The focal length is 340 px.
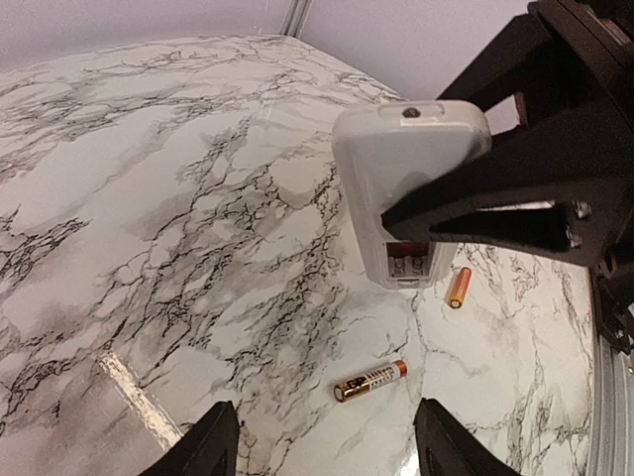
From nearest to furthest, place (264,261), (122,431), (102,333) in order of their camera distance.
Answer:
(122,431), (102,333), (264,261)

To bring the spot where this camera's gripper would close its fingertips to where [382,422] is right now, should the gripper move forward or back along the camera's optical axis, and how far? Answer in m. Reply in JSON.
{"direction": "forward", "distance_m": 0.062}

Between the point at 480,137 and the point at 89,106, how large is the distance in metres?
0.330

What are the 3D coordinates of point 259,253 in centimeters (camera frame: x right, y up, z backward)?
(-4.0, -0.5, -20.5)

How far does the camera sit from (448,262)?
0.516ft

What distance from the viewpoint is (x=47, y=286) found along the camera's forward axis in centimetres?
13.6

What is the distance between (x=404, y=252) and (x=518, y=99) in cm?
8.2

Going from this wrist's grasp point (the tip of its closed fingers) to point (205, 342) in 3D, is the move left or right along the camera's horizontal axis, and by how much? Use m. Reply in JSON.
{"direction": "left", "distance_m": 0.059}

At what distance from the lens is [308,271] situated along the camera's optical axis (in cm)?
20.9

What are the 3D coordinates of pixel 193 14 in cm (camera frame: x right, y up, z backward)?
(-22.4, 39.8, -45.5)

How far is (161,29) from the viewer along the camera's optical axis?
0.428 metres

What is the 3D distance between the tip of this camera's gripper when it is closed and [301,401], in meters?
0.064

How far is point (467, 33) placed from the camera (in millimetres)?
482

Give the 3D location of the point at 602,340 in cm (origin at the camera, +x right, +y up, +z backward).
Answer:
(32.0, -10.9, -28.0)

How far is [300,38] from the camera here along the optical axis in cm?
67.7

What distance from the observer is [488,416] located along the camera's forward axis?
0.176 meters

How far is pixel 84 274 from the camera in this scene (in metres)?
0.151

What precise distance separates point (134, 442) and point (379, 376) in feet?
0.417

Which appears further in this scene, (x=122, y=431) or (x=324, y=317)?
(x=324, y=317)

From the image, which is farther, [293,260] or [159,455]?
[293,260]

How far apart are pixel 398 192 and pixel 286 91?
35.0 cm

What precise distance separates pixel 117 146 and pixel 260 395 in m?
0.216

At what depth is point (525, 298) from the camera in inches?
10.75

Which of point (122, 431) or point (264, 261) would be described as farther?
point (264, 261)

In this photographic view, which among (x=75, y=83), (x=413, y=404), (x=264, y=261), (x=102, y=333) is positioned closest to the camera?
(x=102, y=333)

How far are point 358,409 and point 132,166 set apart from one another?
0.222 m

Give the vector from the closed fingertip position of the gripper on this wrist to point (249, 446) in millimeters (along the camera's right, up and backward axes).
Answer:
(-34, -36, -34)
